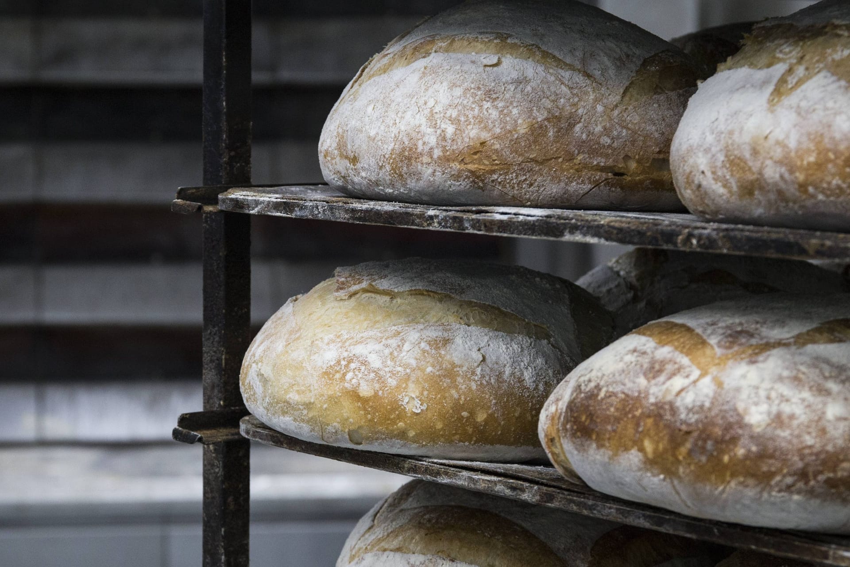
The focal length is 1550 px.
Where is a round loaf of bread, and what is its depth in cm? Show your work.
Position in the image: (423, 358)
Edges: (241, 376), (608, 337)
Apparent size = √((608 - 241)² + (376 - 337)²) = 369 px
Physical size ≈ 28.0 cm
Distance = focal length · physical size / apparent size = 1550 · 28.0 / 369 = 117.6 cm
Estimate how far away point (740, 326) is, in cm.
103.0
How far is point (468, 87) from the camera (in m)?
1.13
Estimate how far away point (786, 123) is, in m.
0.97
